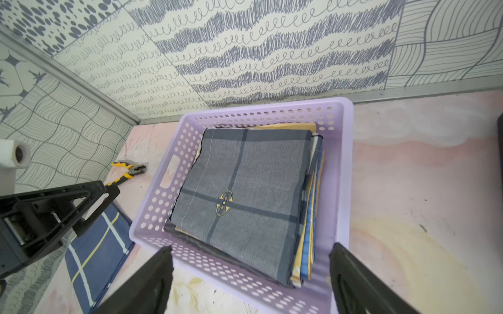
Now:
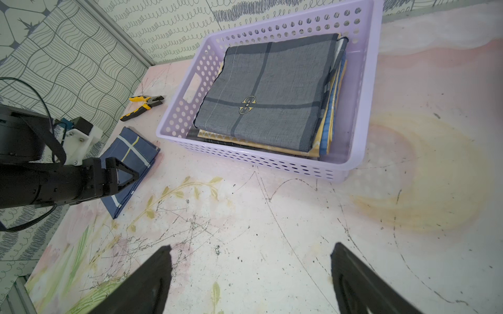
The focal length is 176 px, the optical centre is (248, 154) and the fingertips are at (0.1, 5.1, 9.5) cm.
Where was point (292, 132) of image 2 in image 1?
[270, 255]
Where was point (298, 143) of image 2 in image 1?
[276, 273]
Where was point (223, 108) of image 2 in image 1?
[199, 203]
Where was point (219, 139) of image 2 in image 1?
[196, 244]
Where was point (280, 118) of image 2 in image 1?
[258, 229]
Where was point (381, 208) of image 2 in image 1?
out of view
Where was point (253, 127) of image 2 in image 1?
[229, 238]
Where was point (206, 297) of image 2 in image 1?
out of view
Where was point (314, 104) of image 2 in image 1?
[291, 219]
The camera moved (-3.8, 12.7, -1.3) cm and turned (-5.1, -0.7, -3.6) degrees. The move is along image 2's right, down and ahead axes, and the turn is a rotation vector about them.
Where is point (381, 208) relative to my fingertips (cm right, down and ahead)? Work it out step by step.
Same point in image 1: out of view, so can't triangulate
Depth ≈ 22.1 cm
Right of the camera ≈ 16.6 cm
Down from the camera ≈ 6.4 cm
Offset = (right, down, depth) - fingertips = (16.6, 6.4, 22.1) - (0.1, 5.1, 9.5) = (16.5, 1.3, 12.6) cm
Between the fingers? no
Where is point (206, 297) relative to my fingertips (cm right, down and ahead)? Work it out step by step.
Same point in image 1: out of view, so can't triangulate
Depth ≈ 26.4 cm
Right of the camera ≈ -6.4 cm
Down from the camera ≈ 20.0 cm
Offset = (right, down, depth) - fingertips = (-6.4, 20.0, 26.4) - (0.1, 5.1, 9.5) = (-6.5, 14.9, 16.9) cm
Between the fingers? no
